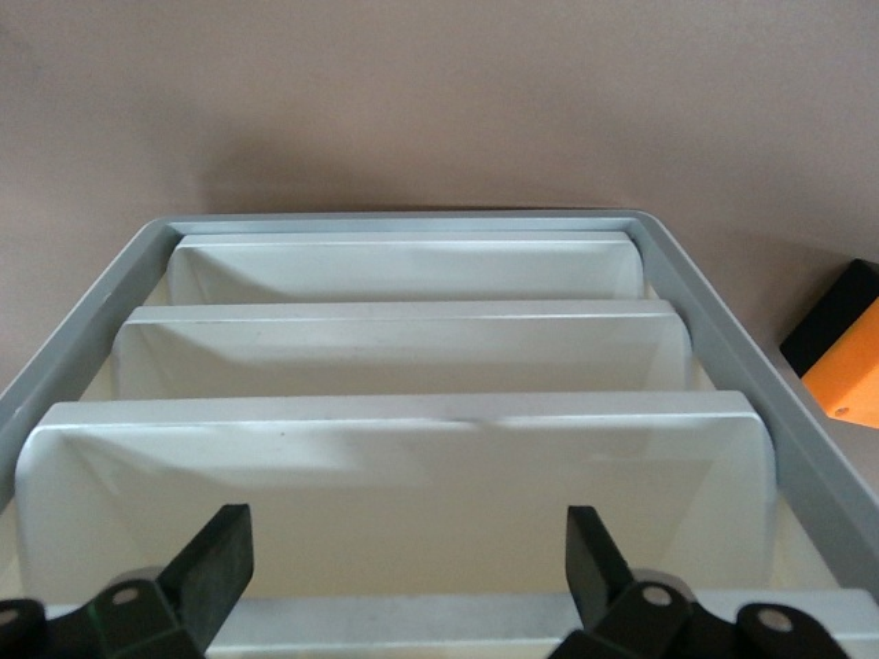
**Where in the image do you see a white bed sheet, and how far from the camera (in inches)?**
No white bed sheet in this image

